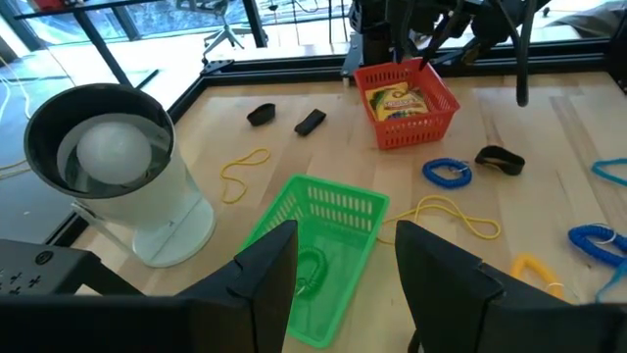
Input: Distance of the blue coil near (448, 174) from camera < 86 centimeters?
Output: yes
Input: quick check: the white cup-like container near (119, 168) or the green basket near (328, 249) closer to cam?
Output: the white cup-like container
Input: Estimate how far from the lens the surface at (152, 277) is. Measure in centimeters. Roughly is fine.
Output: 36 centimeters
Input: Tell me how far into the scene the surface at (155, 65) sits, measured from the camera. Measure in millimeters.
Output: 3010 millimeters
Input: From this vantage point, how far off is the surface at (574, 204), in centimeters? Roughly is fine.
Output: 33 centimeters
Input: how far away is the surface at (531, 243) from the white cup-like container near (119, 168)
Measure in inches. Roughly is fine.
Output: 16 inches
